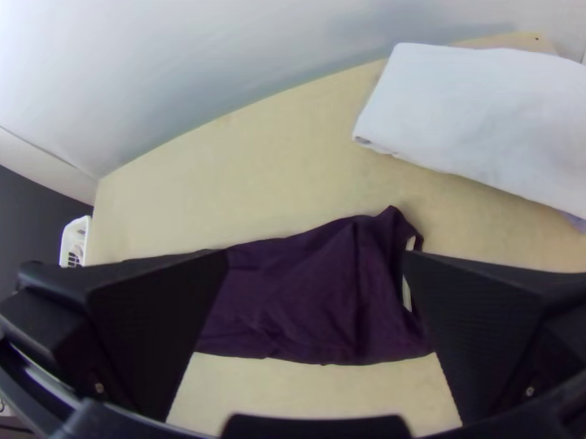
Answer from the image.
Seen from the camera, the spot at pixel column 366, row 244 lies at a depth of 10.8 inches.
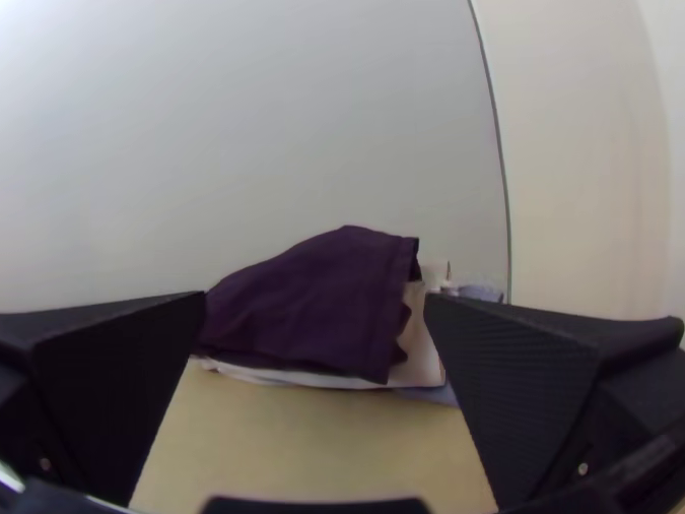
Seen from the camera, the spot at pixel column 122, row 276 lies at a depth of 24.5 inches.
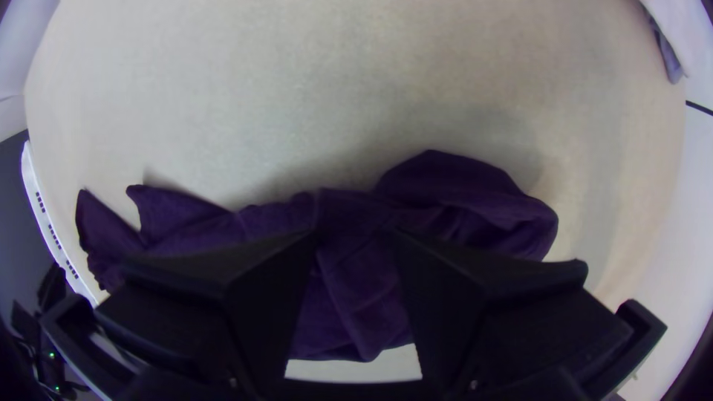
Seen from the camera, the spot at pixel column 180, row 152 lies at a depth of 6.3 inches.
